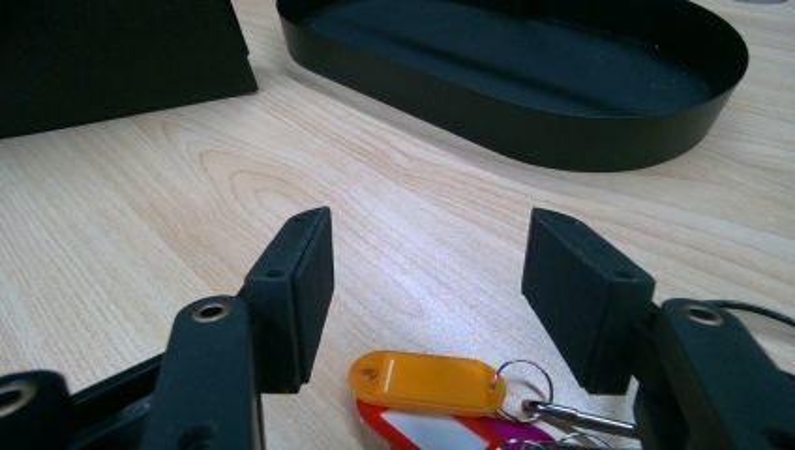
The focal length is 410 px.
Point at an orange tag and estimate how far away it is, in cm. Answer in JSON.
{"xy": [409, 381], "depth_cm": 12.3}
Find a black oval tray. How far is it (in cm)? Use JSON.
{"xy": [584, 85], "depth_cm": 23.7}
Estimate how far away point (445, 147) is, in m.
0.210
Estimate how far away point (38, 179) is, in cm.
21.6
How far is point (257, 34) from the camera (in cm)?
31.6
